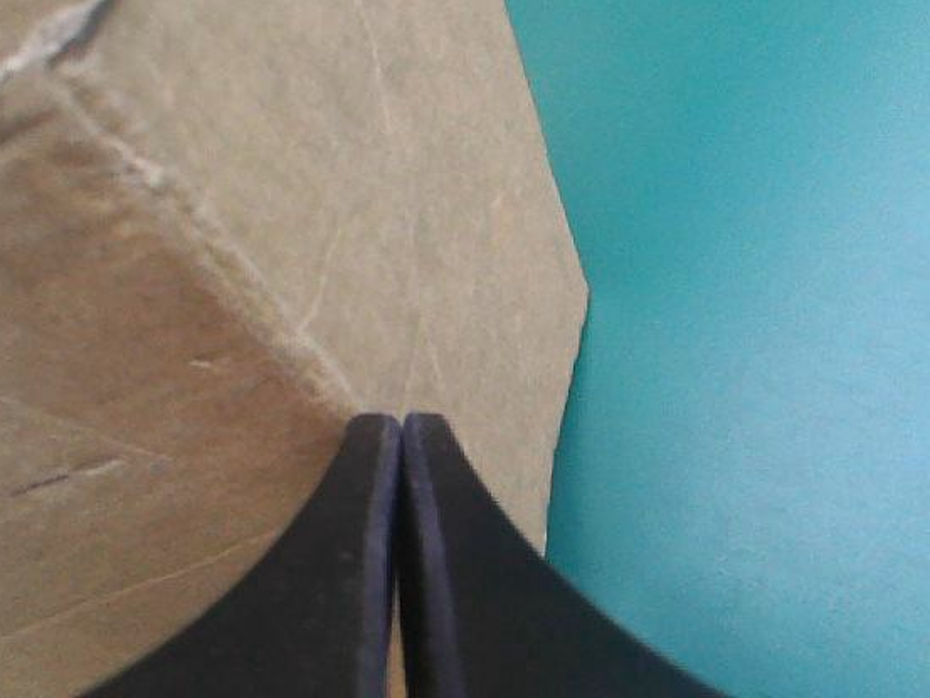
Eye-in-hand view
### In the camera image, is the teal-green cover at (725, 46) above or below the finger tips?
The teal-green cover at (725, 46) appears above the finger tips in the camera image.

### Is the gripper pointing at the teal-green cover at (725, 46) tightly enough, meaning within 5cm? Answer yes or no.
No

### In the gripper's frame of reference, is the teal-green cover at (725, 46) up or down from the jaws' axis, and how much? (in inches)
It's 1.6in up.

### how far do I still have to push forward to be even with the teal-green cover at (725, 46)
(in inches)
It's 6.6in.

